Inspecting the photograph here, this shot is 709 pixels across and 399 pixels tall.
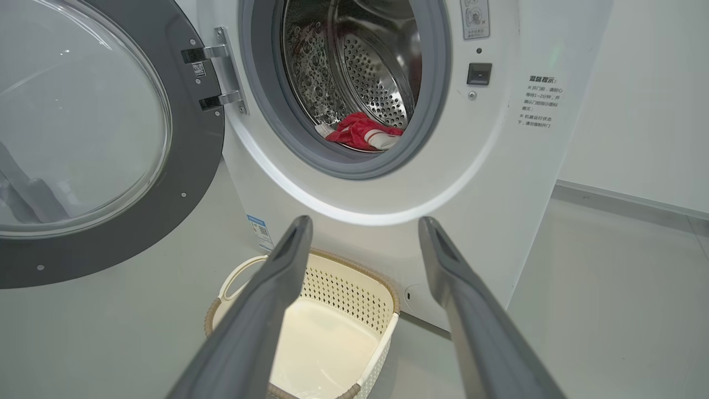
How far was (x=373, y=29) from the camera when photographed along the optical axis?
651mm

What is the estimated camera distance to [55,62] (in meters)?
0.279

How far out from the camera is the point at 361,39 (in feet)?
2.235

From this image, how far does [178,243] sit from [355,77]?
0.710m

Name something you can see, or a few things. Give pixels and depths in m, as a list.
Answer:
- steel drum (360, 66): 0.723 m

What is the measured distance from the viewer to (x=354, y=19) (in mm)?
660

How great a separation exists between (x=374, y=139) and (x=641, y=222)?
2.781 ft

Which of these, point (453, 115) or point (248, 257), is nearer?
point (453, 115)

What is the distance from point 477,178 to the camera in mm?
316

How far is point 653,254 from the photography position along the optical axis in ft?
2.124

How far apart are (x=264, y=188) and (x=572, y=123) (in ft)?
1.585

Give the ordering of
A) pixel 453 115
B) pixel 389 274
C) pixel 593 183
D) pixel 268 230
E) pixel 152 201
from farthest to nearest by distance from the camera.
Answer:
pixel 593 183 → pixel 268 230 → pixel 389 274 → pixel 152 201 → pixel 453 115

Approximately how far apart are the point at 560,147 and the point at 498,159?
2.19 inches

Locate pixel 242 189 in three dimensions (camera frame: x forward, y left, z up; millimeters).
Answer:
(588, 242, 59)

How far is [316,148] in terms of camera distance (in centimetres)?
46.9

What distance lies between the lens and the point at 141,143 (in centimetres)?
37.1

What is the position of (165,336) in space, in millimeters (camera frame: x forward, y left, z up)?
(561, 397, -253)

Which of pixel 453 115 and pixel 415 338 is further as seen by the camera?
pixel 415 338
